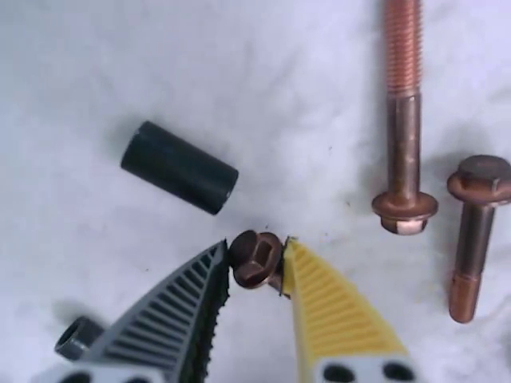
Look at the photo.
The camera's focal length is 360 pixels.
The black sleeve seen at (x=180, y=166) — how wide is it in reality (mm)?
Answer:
It measures about 18 mm.
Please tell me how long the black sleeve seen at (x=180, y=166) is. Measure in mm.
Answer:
It's 35 mm long.
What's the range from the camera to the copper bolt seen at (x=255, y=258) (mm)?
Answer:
118 mm, roughly.
